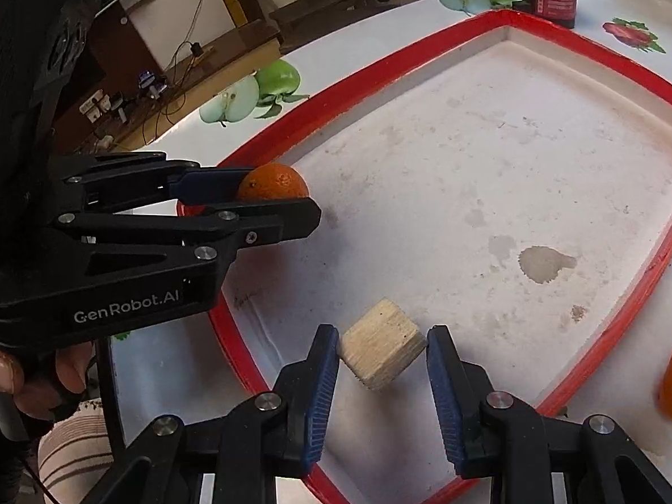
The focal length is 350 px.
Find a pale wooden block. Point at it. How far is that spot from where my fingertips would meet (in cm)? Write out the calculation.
Where the fingertips would meet: pixel (383, 341), depth ≈ 12.9 cm
Pale wooden block: pixel (383, 344), depth ≈ 11.6 cm
Forward = object depth − fingertip depth = 11.6 − 12.9 = -1.3 cm
Right of the fingertips ≈ 0.0 cm
Down from the fingertips ≈ -0.3 cm
Total distance = √(forward² + right² + down²) = √((-1.3)² + 0.0² + (-0.3)²) = 1.3 cm
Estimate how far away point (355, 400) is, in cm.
13.8
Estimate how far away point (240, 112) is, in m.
0.262
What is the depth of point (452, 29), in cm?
23.0
